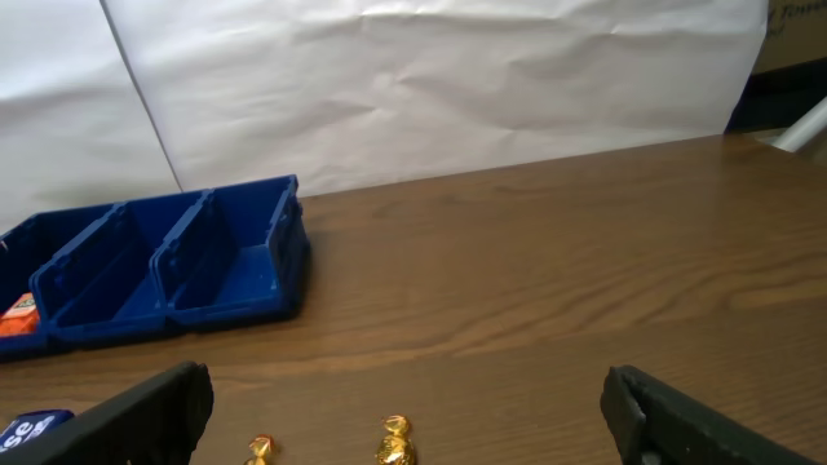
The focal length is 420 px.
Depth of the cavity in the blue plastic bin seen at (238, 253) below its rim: 7.8 centimeters
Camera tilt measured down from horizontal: 30 degrees
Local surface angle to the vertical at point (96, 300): 4 degrees
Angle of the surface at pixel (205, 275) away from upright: 3 degrees
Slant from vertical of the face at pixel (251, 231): 4 degrees
